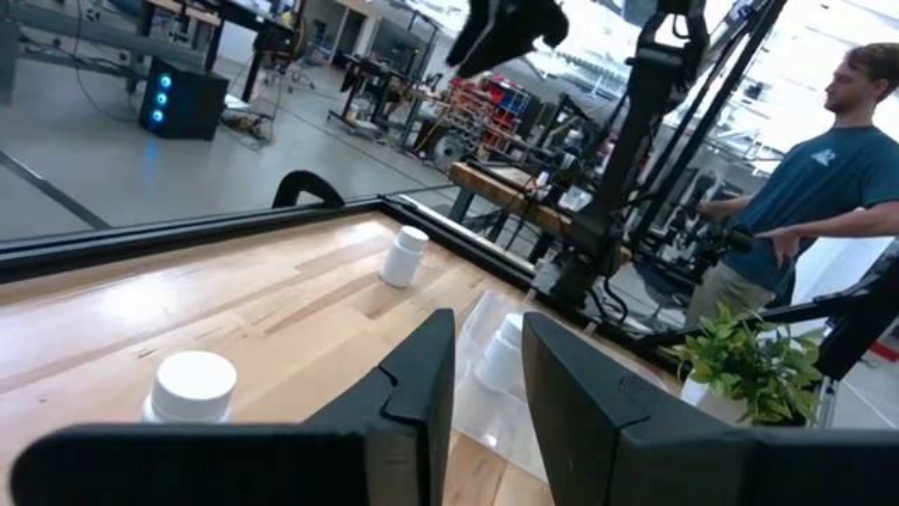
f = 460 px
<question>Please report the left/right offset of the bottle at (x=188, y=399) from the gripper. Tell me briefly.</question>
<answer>Estimate: 13.8 cm to the left.</answer>
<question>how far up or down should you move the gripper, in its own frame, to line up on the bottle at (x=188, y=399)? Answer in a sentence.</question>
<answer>It's 8.5 cm down.</answer>
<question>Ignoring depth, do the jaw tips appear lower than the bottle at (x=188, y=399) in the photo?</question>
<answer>No.</answer>
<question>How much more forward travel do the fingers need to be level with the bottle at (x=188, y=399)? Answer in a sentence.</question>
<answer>It's 8.5 cm.</answer>
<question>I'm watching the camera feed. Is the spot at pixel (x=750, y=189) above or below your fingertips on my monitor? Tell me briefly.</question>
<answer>In the photo, the spot at pixel (x=750, y=189) is above the fingertips.</answer>
